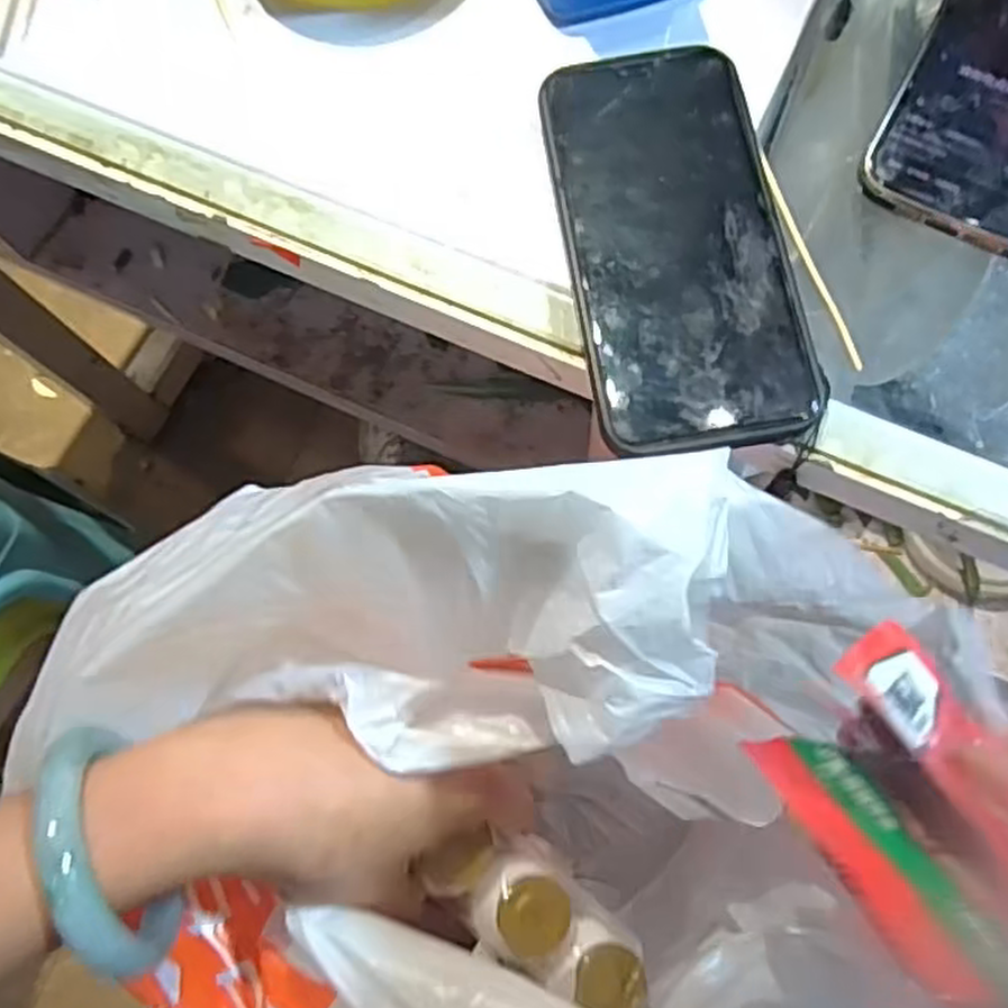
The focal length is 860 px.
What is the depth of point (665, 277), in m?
0.306
